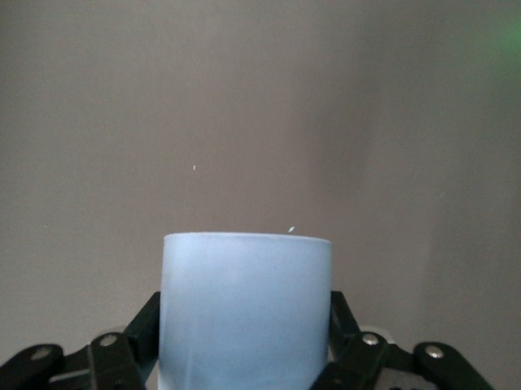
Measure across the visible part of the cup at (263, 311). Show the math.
Physical size ~ 6.5 cm
Endpoints: (160, 311), (329, 311)
Size in pixels = 329 - 160 = 169 px
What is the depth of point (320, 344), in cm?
11.7
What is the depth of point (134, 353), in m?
0.12
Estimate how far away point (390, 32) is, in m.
0.43
